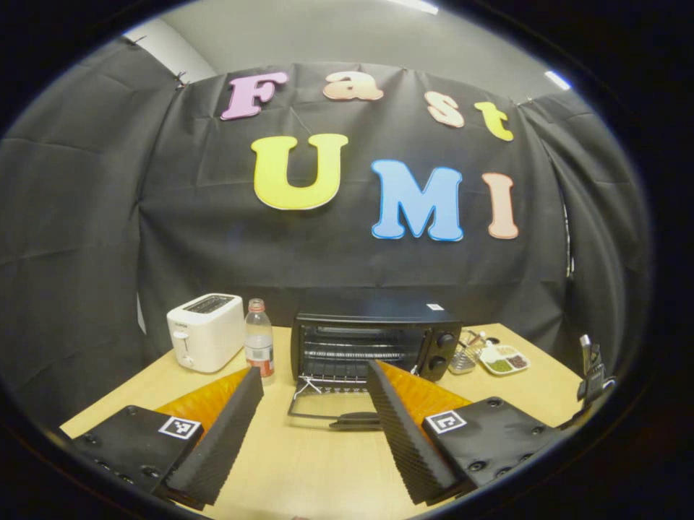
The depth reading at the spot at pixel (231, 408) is 7.7 cm.
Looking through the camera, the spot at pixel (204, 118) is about 70.8 cm away.
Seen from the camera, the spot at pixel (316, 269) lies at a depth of 77.6 cm.
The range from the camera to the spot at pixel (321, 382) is 42.5 cm.
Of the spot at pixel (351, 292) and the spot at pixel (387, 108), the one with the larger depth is the spot at pixel (387, 108).
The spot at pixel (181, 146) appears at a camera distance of 68.3 cm.
